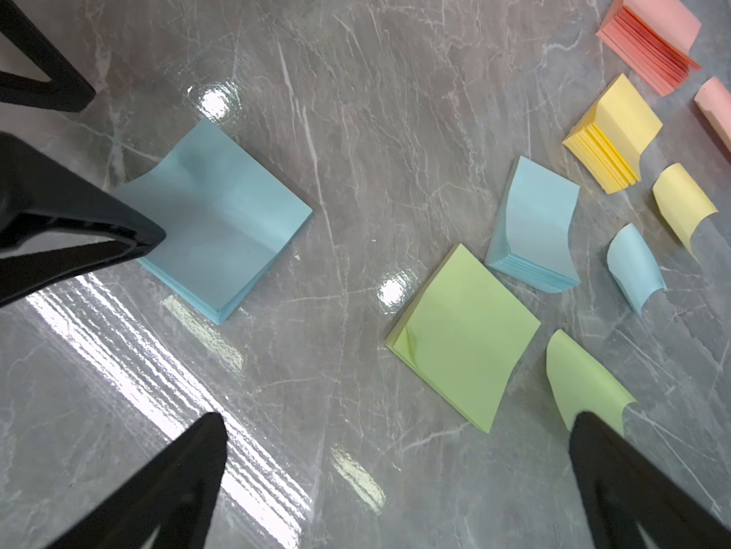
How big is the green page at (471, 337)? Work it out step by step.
True span ≈ 7.8 cm
Edges: (419, 291), (510, 373)
Apparent span = √((510 - 419)² + (373 - 291)²) = 122 px
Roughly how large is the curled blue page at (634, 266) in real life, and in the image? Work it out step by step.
True span ≈ 5.1 cm
Edges: (615, 236), (651, 294)
Apparent span = √((651 - 615)² + (294 - 236)²) = 68 px
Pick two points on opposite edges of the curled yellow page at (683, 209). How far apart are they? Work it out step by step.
True span ≈ 4.0 cm
Edges: (667, 222), (704, 193)
Apparent span = √((704 - 667)² + (222 - 193)²) = 47 px
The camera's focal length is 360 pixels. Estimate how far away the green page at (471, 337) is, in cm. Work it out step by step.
Depth = focal length × true span / apparent span = 360 × 7.8 / 122 = 23.0 cm
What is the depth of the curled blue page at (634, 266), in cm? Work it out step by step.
Depth = focal length × true span / apparent span = 360 × 5.1 / 68 = 27.0 cm
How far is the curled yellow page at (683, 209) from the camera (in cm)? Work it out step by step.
Depth = focal length × true span / apparent span = 360 × 4.0 / 47 = 30.6 cm
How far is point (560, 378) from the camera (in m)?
0.247
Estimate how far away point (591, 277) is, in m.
0.264
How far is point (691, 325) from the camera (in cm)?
28.2
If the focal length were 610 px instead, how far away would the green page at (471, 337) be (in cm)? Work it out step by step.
Depth = focal length × true span / apparent span = 610 × 7.8 / 122 = 39.0 cm
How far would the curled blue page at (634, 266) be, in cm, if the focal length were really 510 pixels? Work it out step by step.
Depth = focal length × true span / apparent span = 510 × 5.1 / 68 = 38.2 cm
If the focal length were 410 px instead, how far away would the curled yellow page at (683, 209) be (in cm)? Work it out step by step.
Depth = focal length × true span / apparent span = 410 × 4.0 / 47 = 34.9 cm
